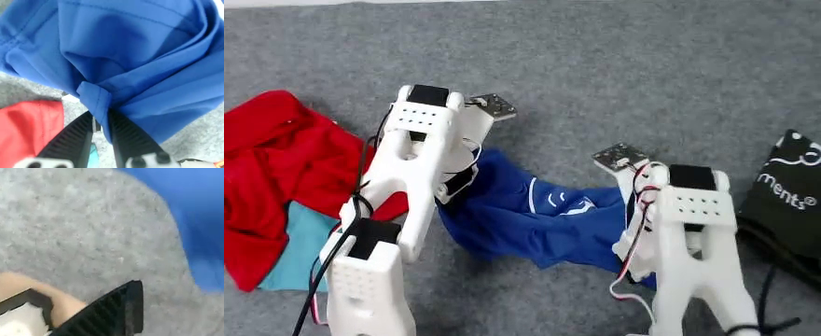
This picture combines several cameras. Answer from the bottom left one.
> Is it the point at (9, 305) or the point at (196, 303) that's closer to the camera?
(A) the point at (9, 305)
(B) the point at (196, 303)
B
> Is it the point at (192, 173) or the bare tabletop at (30, 205) that's closer to the camera?
(A) the bare tabletop at (30, 205)
(B) the point at (192, 173)
B
> Is it the point at (59, 256) or the point at (121, 321) that's closer to the camera?
(A) the point at (121, 321)
(B) the point at (59, 256)
A
> Is it the point at (63, 178) or the point at (1, 239) that's closer to the camera?
(A) the point at (63, 178)
(B) the point at (1, 239)
A
